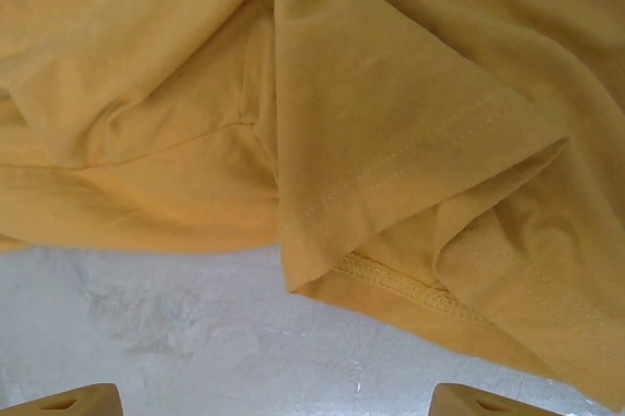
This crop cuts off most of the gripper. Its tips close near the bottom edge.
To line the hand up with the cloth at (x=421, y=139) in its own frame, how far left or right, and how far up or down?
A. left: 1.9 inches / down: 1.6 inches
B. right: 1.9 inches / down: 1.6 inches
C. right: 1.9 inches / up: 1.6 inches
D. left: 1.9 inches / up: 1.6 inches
C. right: 1.9 inches / up: 1.6 inches
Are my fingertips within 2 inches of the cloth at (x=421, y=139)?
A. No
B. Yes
A. No
